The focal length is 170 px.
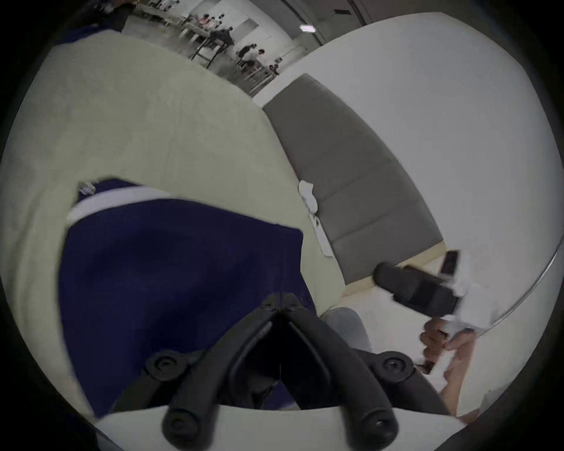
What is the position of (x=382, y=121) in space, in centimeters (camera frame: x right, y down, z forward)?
(44.8, -46.6, 56.4)

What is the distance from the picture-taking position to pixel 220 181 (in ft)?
0.97

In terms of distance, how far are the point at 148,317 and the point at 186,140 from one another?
11.95 inches

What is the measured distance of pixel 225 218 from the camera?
9.89 inches

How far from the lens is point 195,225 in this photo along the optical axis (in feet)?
0.67

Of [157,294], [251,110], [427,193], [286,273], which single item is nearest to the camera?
[157,294]

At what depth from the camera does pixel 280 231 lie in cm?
34.8

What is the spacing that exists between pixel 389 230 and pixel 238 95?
3.045 ft

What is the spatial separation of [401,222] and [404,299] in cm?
39.8

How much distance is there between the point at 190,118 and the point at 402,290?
505 millimetres

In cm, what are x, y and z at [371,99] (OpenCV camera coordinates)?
(45.1, -64.5, 60.9)

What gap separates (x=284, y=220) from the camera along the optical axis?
419 mm

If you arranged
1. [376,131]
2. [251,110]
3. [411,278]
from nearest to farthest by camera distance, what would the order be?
[411,278], [376,131], [251,110]

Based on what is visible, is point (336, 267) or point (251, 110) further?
point (251, 110)

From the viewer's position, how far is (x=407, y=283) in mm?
154

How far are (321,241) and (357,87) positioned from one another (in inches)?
34.92

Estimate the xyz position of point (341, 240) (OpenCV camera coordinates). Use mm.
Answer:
(206, 49, 560)

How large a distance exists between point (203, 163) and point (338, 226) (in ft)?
1.54

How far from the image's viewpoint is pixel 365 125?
1.749 ft

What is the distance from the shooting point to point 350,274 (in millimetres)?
529

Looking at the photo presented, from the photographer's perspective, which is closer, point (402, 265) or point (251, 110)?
point (402, 265)

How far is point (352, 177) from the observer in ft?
1.81

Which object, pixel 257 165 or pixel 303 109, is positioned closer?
pixel 257 165
